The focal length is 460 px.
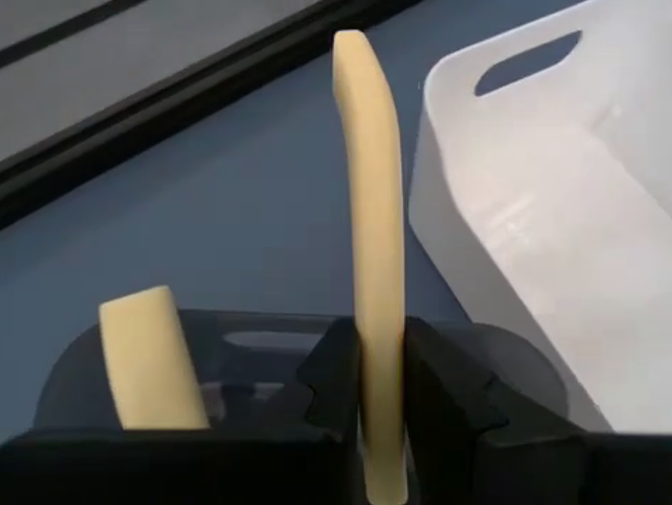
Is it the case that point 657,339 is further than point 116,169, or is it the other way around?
point 116,169

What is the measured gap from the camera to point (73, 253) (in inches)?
8.51

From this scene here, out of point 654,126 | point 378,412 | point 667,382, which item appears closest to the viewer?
point 378,412

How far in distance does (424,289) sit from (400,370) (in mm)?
125

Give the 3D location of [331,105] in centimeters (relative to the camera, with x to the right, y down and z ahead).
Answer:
(-0.2, -8.3, 25.8)

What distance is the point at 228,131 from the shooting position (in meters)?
0.248

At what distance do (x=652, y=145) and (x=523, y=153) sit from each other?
62mm

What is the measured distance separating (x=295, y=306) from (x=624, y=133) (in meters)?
0.196

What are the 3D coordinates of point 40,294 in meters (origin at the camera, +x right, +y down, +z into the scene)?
(-0.136, 0.019, 0.208)

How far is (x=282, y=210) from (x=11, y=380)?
14.0 centimetres

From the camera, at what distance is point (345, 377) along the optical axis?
0.074 metres

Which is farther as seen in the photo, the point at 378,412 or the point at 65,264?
the point at 65,264

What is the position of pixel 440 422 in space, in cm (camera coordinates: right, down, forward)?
(1.7, 2.8, 7.4)

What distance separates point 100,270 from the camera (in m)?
0.214

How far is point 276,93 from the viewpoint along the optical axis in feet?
0.852

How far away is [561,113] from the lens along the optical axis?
242 mm

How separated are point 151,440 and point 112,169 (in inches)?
9.13

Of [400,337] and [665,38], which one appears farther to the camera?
[665,38]

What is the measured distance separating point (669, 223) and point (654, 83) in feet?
0.232

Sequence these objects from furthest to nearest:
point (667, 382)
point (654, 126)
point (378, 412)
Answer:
point (654, 126), point (667, 382), point (378, 412)

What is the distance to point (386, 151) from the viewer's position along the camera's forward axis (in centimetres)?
9.9

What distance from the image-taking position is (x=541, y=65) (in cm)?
27.6

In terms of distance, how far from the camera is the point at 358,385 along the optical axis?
3.37 inches
